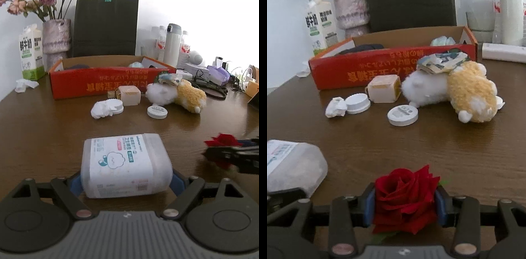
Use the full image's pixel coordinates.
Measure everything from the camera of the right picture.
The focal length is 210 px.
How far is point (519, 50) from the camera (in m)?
0.419
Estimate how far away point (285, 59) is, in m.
0.919
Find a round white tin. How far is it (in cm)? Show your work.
Position in the image: (403, 115)
Edge pixels: (386, 115), (418, 115)
Apparent size = 418 - 386 = 32 px
Real size: about 4.2 cm
Depth = focal length * real size / apparent size = 210 * 4.2 / 32 = 27.6 cm
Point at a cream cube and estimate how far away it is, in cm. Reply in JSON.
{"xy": [383, 88], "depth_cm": 31.4}
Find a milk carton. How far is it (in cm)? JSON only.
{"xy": [319, 24], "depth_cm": 55.3}
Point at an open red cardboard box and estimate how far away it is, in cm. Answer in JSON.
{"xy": [393, 65], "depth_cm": 35.5}
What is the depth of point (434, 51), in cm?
32.1
